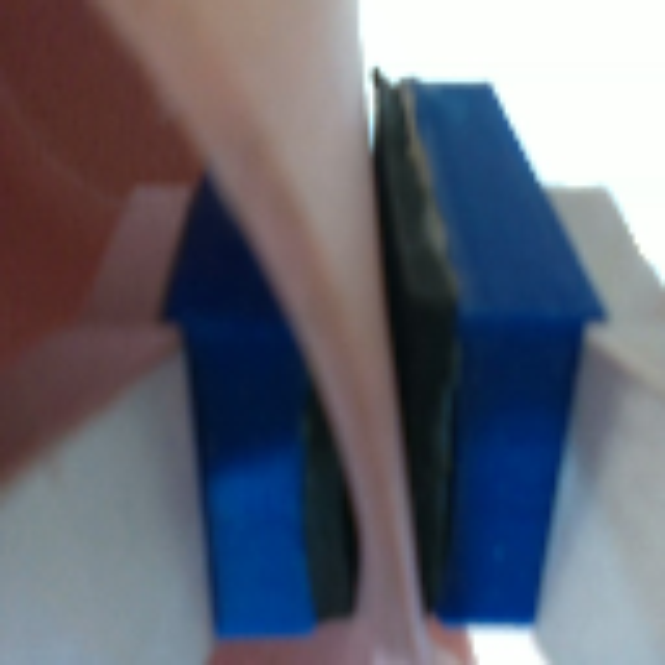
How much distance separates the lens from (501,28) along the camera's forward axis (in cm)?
17.8

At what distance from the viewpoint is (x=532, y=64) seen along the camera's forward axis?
18.2 centimetres

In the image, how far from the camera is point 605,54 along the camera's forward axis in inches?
7.09

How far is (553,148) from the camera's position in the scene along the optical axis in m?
0.19

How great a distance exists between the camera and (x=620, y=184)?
0.644 feet

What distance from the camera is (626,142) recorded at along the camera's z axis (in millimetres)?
191

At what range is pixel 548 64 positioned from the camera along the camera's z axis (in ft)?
0.60

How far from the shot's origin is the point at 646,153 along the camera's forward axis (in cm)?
19.2

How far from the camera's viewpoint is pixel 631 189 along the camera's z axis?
19.7 cm
